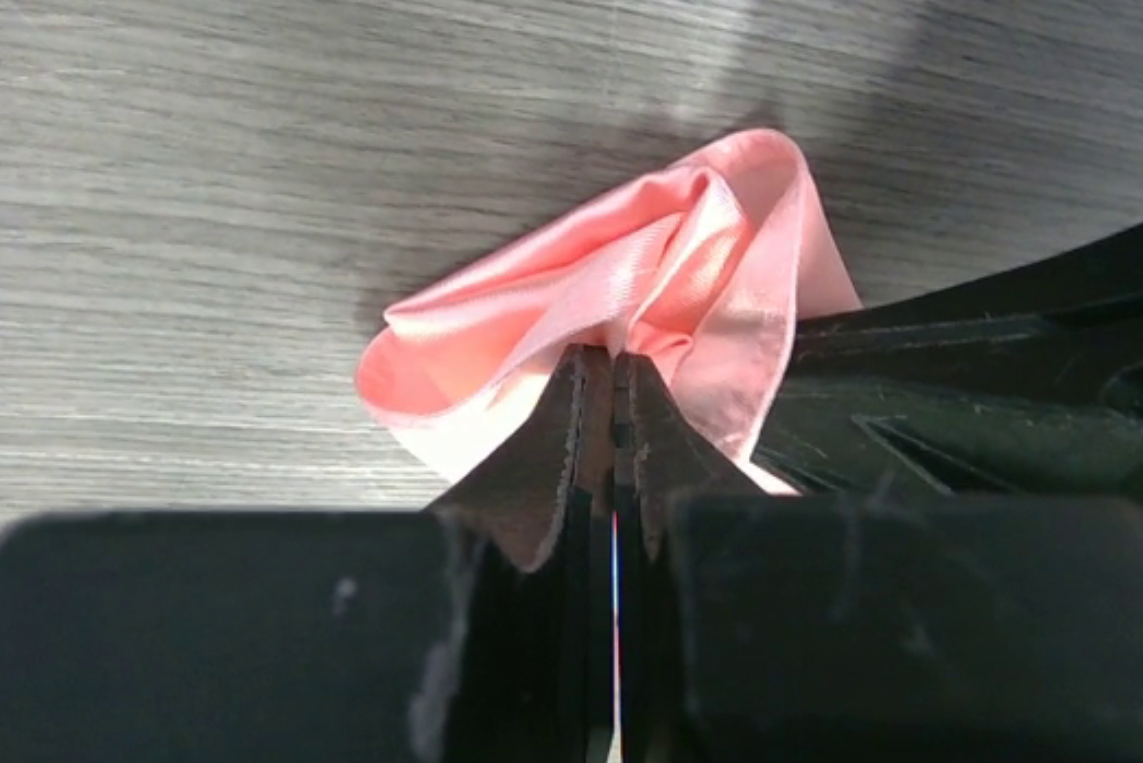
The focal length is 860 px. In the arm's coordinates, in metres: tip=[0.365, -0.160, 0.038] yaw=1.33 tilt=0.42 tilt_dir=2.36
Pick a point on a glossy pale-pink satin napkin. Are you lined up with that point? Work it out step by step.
Glossy pale-pink satin napkin: at (693, 267)
Going straight down, the gripper lands at: (582, 295)
Offset right in the image ≈ 0.016 m
Offset up in the image ≈ 0.016 m
Image right, in the arm's axes = (cos(yaw), sin(yaw)) = (cos(1.33), sin(1.33)) = (0.238, 0.971)
Image up, in the arm's axes = (-sin(yaw), cos(yaw)) = (-0.971, 0.238)
Move = offset right × image right + offset up × image up = 0.016 × (0.238, 0.971) + 0.016 × (-0.971, 0.238) = (-0.012, 0.019) m
Target = tip + move = (0.365, -0.160) + (-0.012, 0.019) = (0.353, -0.141) m
Length of the move = √((-0.012)² + 0.019²) = 0.022 m
Lined up (within 0.02 m)? 0.022 ≥ 0.02, so no
